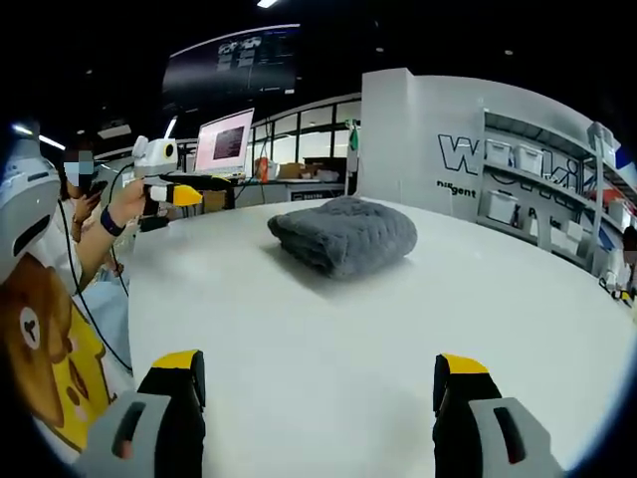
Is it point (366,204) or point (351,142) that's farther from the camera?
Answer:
Point (351,142).
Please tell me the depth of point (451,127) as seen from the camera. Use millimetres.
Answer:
About 1755 millimeters.
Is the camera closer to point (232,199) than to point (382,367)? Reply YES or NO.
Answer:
NO.
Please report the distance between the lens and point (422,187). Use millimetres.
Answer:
About 2223 millimeters.
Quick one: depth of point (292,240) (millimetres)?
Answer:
About 331 millimeters.
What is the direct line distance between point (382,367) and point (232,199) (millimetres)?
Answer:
About 883 millimeters.
